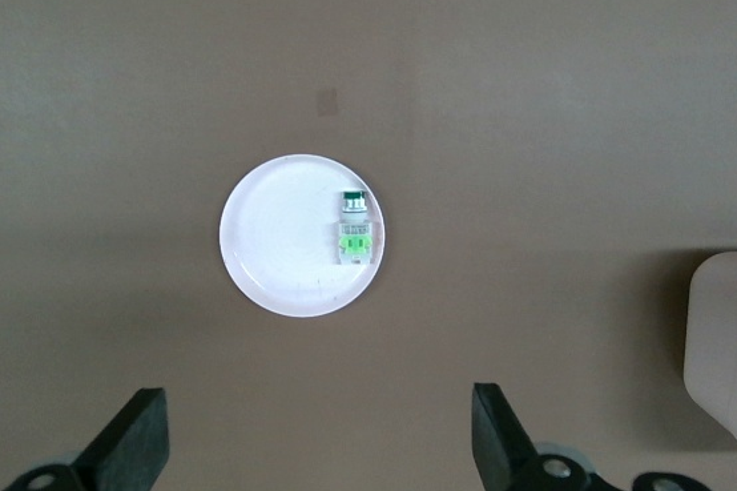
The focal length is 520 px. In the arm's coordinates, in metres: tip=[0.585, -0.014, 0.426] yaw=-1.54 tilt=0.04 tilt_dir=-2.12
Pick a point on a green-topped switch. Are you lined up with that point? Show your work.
Green-topped switch: pixel (351, 228)
Going straight down, the gripper lands at: (335, 215)
Gap right in the picture ~ 0.019 m
Gap up in the picture ~ -0.011 m
Picture right, in the arm's axes = (cos(yaw), sin(yaw)) = (cos(-1.54), sin(-1.54)) = (0.031, -1.000)
Picture up, in the arm's axes = (-sin(yaw), cos(yaw)) = (1.000, 0.031)
Move = gap right * picture right + gap up * picture up = 0.019 * (0.031, -1.000) + (-0.011) * (1.000, 0.031) = (-0.010, -0.019) m
Goal = tip + move = (0.585, -0.014) + (-0.010, -0.019) = (0.575, -0.033) m
Length of the move = sqrt((-0.010)**2 + (-0.019)**2) = 0.021 m
Lined up (within 0.02 m)? 0.021 >= 0.02, so no
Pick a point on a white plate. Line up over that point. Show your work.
White plate: pixel (274, 256)
Going straight down, the gripper lands at: (335, 215)
Gap right in the picture ~ -0.070 m
Gap up in the picture ~ -0.045 m
Picture right, in the arm's axes = (cos(yaw), sin(yaw)) = (cos(-1.54), sin(-1.54)) = (0.031, -1.000)
Picture up, in the arm's axes = (-sin(yaw), cos(yaw)) = (1.000, 0.031)
Move = gap right * picture right + gap up * picture up = -0.070 * (0.031, -1.000) + (-0.045) * (1.000, 0.031) = (-0.047, 0.069) m
Goal = tip + move = (0.585, -0.014) + (-0.047, 0.069) = (0.538, 0.055) m
Length of the move = sqrt((-0.047)**2 + 0.069**2) = 0.083 m
Lined up before moving (within 0.02 m)? 0.083 >= 0.02, so no
